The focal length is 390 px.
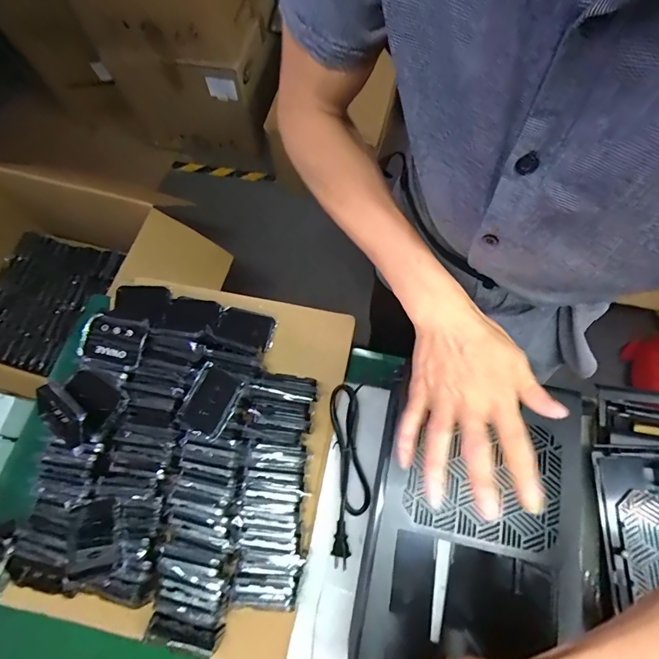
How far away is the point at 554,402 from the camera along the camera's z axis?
12.46 inches

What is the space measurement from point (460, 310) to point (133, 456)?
1.509 feet

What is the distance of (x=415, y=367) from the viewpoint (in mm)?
363

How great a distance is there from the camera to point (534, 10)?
0.579 feet

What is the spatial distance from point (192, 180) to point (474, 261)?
1.633 metres

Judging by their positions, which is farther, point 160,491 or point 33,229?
point 33,229

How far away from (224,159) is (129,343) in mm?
1387

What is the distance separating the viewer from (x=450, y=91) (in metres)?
0.228

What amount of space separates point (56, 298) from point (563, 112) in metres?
1.151

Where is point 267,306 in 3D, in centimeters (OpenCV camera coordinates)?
(-10.0, -3.7, 63.0)

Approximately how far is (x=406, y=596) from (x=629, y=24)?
1.905 feet

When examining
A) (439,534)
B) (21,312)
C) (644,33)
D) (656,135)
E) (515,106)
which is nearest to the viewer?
(644,33)

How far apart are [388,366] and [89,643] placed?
60.4 cm

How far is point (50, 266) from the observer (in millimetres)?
1025

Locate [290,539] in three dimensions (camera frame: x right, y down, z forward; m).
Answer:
(-0.048, 0.260, 0.481)

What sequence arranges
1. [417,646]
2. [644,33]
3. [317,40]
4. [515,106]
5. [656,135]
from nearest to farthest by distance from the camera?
[644,33], [656,135], [515,106], [317,40], [417,646]

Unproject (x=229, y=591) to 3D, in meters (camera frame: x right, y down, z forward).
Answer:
(-0.120, 0.315, 0.467)

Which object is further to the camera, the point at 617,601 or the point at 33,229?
the point at 33,229

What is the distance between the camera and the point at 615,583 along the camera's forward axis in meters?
0.428

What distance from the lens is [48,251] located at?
3.490ft

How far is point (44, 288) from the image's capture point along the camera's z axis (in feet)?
3.291

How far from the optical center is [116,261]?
1.063 metres

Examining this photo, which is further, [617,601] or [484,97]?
[617,601]
